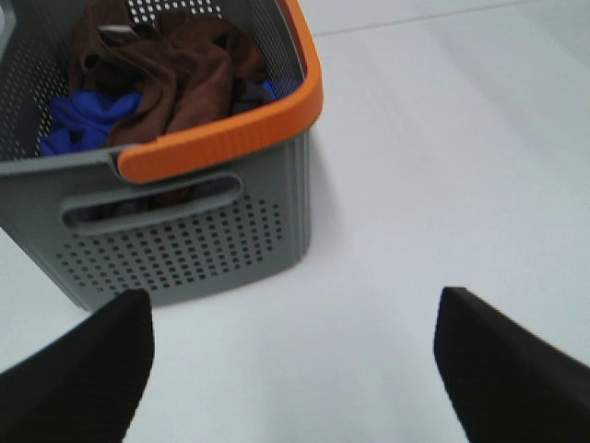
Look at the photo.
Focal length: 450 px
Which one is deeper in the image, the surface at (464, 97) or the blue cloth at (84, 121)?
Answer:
surface at (464, 97)
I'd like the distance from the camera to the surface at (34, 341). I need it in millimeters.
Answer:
402
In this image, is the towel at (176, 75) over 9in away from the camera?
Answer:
yes
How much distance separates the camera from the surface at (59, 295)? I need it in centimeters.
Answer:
43.1
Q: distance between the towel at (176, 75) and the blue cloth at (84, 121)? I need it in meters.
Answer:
0.102
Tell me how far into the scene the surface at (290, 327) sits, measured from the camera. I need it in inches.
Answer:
15.6
